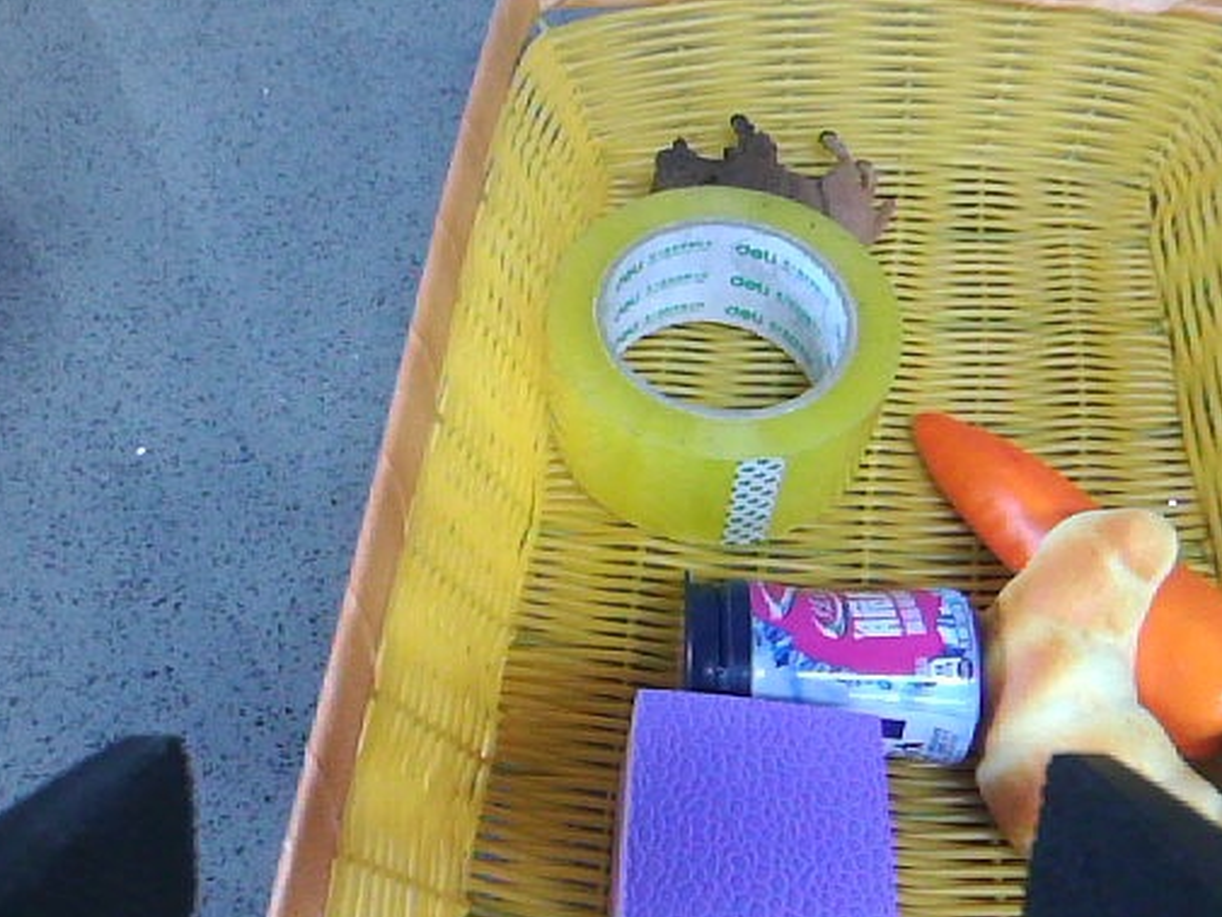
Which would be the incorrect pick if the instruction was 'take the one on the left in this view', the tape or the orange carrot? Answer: the orange carrot
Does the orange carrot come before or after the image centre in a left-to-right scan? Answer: after
